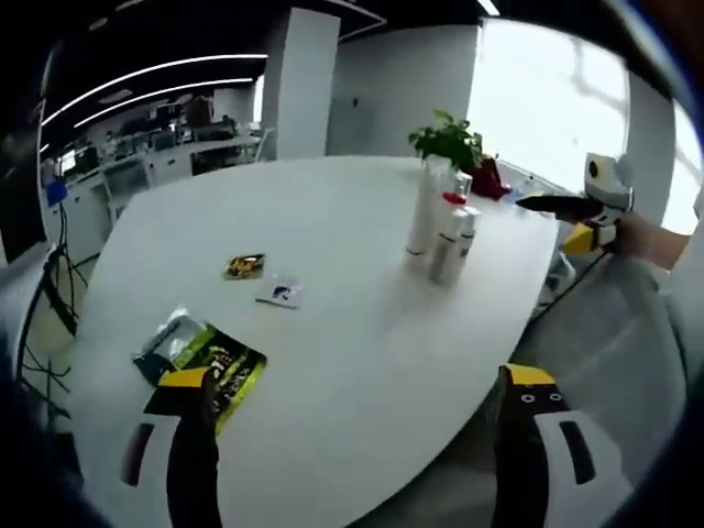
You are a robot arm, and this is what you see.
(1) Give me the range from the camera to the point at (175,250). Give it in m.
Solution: 0.360 m
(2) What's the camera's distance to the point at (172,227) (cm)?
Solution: 43.2 cm
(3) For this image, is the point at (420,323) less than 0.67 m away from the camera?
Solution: yes
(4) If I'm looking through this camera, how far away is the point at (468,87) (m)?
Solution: 1.782 m
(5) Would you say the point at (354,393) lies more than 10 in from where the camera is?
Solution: no
